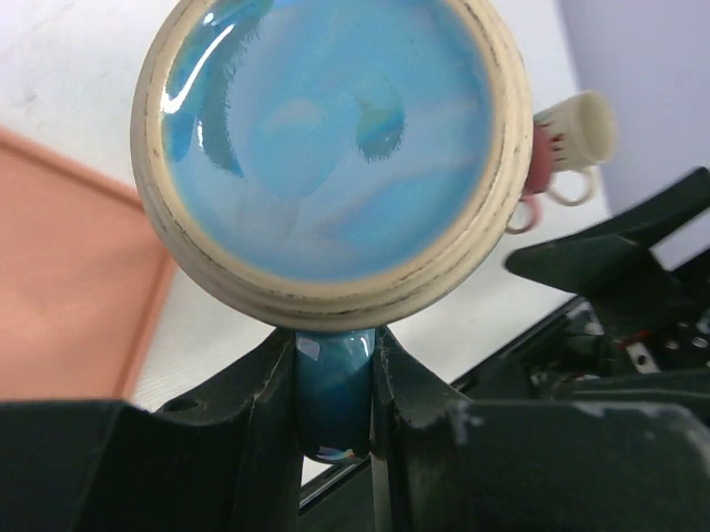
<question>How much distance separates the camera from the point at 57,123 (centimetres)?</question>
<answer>34.7 centimetres</answer>
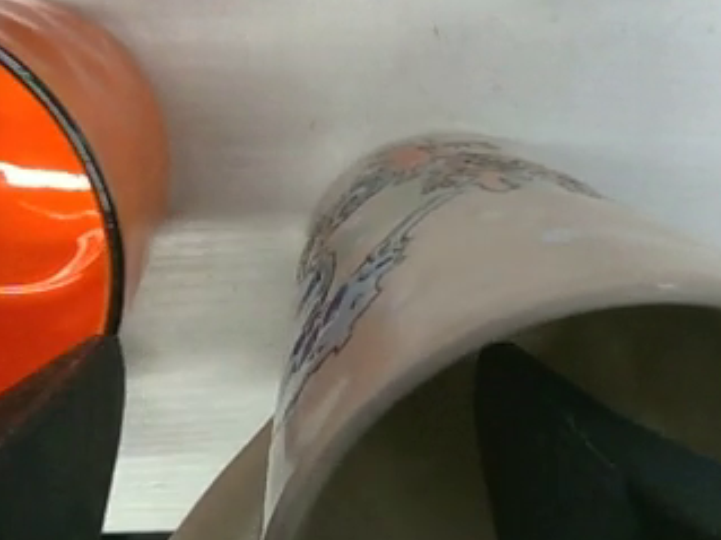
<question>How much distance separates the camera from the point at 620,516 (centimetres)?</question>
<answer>8.5 centimetres</answer>
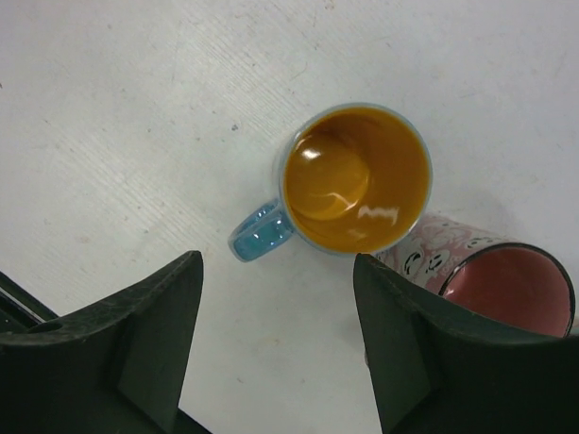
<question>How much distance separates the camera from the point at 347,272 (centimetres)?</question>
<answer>32.7 centimetres</answer>
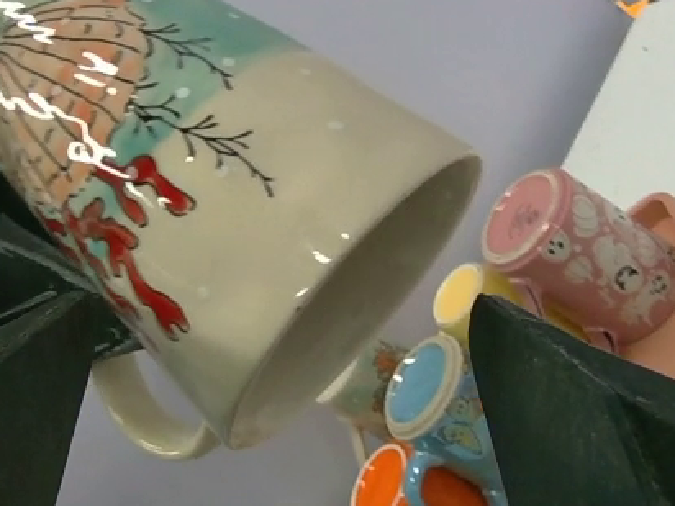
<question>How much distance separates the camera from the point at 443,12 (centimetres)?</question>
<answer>70.3 centimetres</answer>
